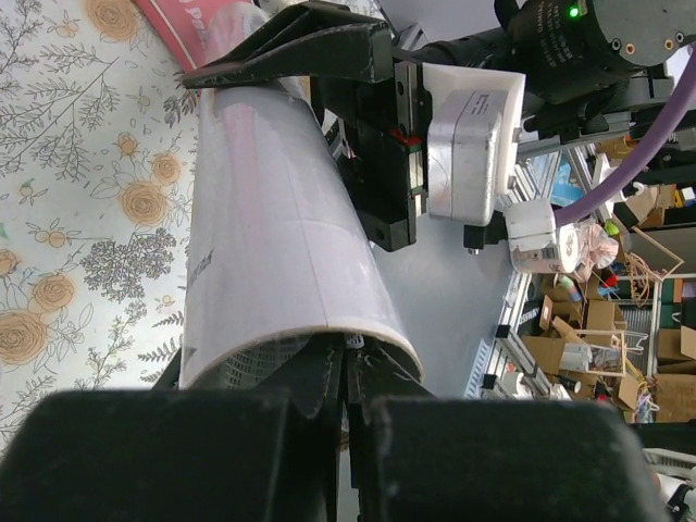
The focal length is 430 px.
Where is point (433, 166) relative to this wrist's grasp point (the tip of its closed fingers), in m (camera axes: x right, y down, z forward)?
(0.033, -0.056, 0.008)

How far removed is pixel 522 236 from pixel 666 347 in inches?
153.09

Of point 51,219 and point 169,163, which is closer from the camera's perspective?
point 51,219

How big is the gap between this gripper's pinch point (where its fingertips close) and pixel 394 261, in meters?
0.495

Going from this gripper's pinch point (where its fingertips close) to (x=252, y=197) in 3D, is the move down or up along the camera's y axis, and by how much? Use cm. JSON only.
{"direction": "up", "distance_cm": 4.2}

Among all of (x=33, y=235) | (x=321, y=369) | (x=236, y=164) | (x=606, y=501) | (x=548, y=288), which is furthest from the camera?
(x=548, y=288)

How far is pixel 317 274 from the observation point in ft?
0.384

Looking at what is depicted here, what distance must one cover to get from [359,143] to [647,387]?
140.81 inches

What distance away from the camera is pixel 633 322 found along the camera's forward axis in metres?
3.531

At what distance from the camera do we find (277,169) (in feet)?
0.520

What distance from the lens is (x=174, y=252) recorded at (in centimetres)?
40.6

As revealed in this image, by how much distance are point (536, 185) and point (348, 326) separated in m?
1.076

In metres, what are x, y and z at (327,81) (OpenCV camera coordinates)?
(-0.013, -0.107, 0.245)

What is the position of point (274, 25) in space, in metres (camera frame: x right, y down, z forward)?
(-0.041, -0.130, 0.229)

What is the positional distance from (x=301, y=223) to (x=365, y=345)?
0.156ft

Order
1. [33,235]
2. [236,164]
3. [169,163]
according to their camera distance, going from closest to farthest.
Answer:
[236,164] → [33,235] → [169,163]

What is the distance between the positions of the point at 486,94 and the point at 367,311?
10.0 centimetres

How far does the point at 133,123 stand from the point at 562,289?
3207mm

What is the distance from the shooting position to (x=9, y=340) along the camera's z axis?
0.314 meters

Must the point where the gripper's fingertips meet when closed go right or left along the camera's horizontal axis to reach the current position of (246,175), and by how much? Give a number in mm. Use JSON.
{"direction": "left", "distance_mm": 36}

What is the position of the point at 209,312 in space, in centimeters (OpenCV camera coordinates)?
(-3.8, 1.3, 11.4)

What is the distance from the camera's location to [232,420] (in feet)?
0.108

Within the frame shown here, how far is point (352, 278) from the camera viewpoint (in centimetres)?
12.2

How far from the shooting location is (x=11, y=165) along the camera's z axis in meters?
0.322

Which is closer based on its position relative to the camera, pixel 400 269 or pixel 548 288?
pixel 400 269

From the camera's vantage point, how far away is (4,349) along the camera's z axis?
1.023ft
